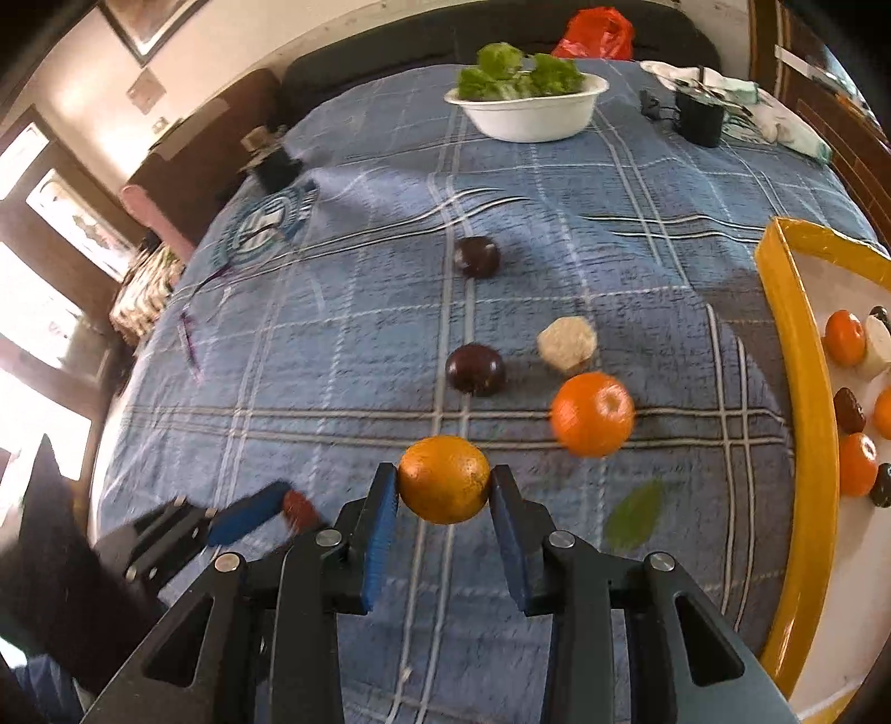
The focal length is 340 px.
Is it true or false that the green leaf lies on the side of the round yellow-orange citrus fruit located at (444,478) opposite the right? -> false
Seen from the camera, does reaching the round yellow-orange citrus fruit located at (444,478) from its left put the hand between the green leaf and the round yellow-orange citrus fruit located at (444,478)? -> no
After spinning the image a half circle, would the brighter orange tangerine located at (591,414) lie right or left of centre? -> left
